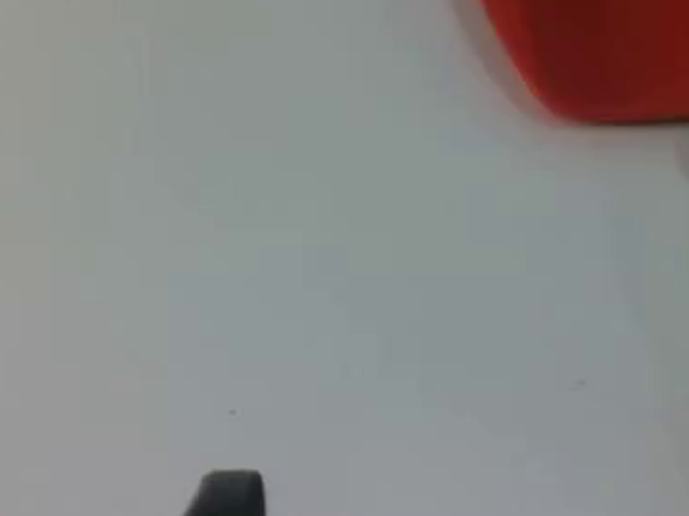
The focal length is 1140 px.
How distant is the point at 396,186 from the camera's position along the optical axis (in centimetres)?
52.8

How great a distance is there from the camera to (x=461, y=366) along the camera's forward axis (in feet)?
1.533

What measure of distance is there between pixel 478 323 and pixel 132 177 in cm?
17.7

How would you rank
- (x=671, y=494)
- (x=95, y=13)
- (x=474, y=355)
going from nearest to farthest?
(x=671, y=494)
(x=474, y=355)
(x=95, y=13)

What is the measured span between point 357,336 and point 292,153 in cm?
11.0

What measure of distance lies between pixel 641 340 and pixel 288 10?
0.261m

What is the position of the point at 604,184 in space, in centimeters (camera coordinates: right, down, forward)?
(11.9, -3.4, 52.9)

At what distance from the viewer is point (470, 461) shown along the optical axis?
1.445ft

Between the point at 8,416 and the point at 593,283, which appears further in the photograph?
the point at 593,283

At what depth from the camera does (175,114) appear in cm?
55.9

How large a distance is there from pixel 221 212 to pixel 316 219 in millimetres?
44

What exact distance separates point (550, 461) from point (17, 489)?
203mm

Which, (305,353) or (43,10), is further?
(43,10)

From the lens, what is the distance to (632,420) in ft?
1.483

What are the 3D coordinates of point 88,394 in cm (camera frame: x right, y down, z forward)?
(-10.4, 5.5, 45.9)

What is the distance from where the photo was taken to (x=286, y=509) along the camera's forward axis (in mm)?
428

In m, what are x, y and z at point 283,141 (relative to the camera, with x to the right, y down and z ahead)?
(-0.030, -0.056, 0.547)

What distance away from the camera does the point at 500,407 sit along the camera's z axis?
45.5 centimetres

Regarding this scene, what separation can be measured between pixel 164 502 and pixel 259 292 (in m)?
0.103

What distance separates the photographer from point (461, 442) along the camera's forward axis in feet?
1.461

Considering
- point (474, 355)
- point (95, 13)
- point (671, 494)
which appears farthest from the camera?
point (95, 13)

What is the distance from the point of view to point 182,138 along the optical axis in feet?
1.800

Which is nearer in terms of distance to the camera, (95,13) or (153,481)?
(153,481)
